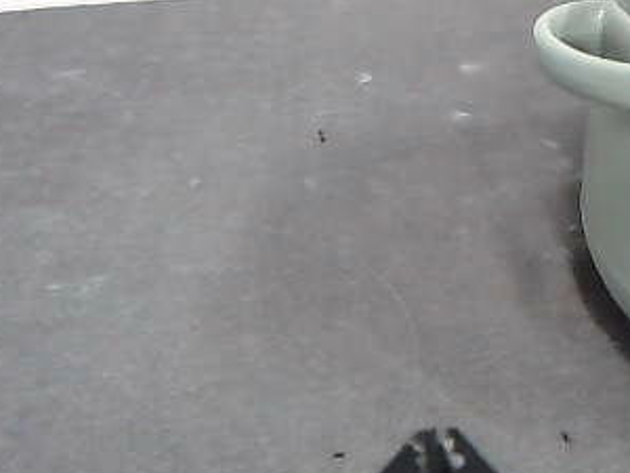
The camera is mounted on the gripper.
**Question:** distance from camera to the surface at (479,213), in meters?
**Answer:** Depth: 0.428 m.

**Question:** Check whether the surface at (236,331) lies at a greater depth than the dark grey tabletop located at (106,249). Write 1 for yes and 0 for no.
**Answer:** 0

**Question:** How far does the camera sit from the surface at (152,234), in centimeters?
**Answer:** Estimated at 44.5 cm.

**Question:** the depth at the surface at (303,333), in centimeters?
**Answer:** I'd say 36.5 cm.

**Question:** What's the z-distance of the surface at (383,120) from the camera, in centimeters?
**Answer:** 53.1 cm, roughly.

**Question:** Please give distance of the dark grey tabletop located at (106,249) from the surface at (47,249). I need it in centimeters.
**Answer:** Looks like 2.7 cm.

